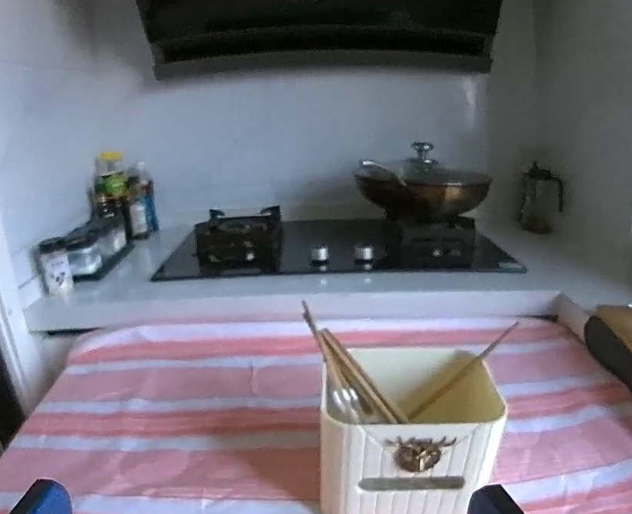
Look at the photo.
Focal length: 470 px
Between the surface at (x=524, y=438) and the surface at (x=13, y=70), the one that lies farther from the camera is the surface at (x=13, y=70).
Out of the surface at (x=444, y=141) and the surface at (x=102, y=289), closest to the camera is the surface at (x=102, y=289).
Depth comparison of the surface at (x=552, y=8) and the surface at (x=530, y=167): the farther is the surface at (x=530, y=167).
Straight-line distance, the surface at (x=173, y=194) to the surface at (x=524, y=438): 113.4 centimetres.
From where the picture was taken, the surface at (x=173, y=194) is about 133.0 centimetres away.
